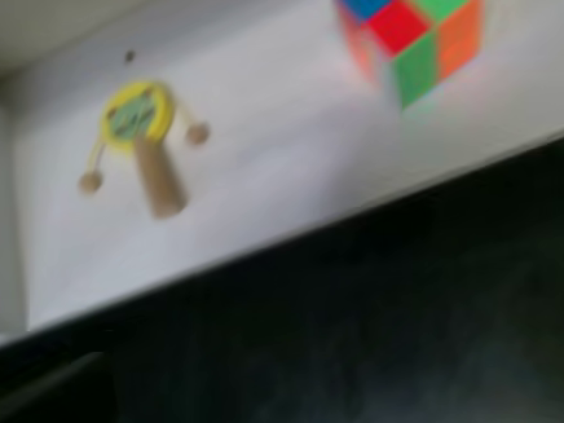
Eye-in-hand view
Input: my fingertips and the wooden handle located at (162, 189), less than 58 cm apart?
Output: Yes.
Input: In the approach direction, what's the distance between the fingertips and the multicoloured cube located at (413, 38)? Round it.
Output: Around 7 in.
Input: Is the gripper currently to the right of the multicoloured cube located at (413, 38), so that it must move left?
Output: No.
